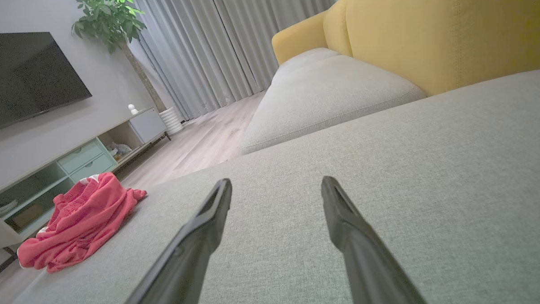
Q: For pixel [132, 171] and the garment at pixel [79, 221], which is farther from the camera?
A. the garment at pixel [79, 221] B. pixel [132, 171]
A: B. pixel [132, 171]
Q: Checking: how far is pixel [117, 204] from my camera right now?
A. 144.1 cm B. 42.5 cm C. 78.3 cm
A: B. 42.5 cm
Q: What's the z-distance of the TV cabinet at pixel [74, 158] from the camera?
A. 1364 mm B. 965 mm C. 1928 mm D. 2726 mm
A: C. 1928 mm
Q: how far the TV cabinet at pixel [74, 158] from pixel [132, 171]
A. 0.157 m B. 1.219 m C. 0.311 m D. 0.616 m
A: D. 0.616 m
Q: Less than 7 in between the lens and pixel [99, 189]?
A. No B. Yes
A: A. No
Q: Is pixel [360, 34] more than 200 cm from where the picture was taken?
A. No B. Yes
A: A. No
